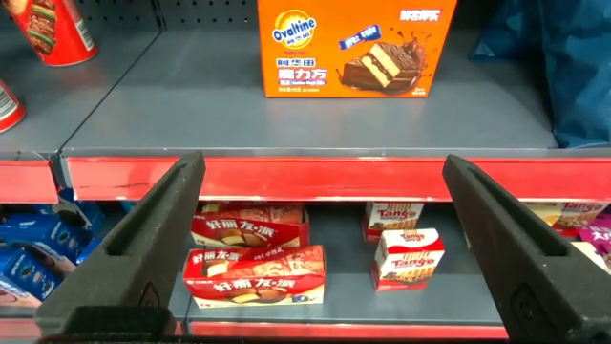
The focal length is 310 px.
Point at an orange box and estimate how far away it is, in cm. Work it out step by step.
Position in the image: (355, 48)
Endpoints: (261, 48), (443, 48)
Apparent size = 443 - 261 = 182 px
Physical size ≈ 17.6 cm
Distance = focal length × physical size / apparent size = 310 × 17.6 / 182 = 30.0 cm
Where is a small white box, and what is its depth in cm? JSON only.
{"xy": [409, 258], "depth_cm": 53.4}
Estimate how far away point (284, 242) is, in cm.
62.6
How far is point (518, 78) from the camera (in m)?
0.363
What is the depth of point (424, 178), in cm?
28.1
